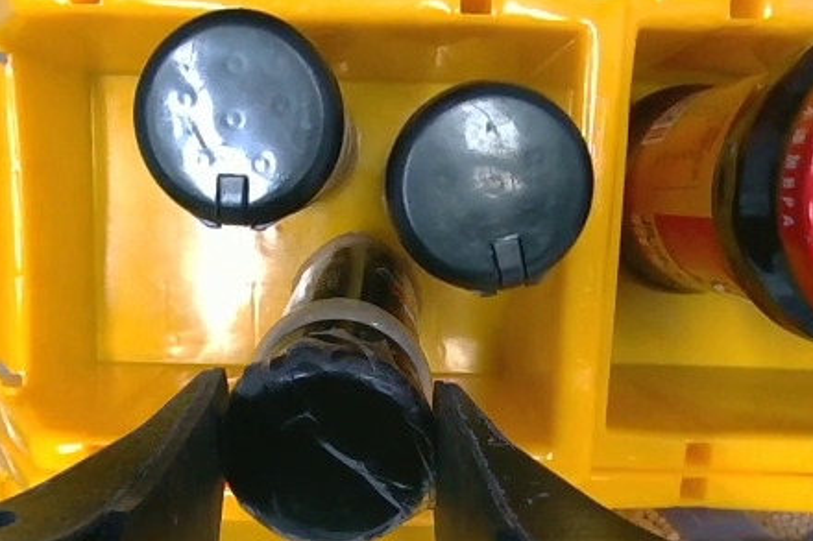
Operator: I'm wondering whether the dark round cap at pixel [490, 176] is less wide than 0.82 inches.
a: Yes
b: No
Robot: b
Operator: Distance of the red-lidded jar at pixel [799, 192] from the lens?
Robot: 5 inches.
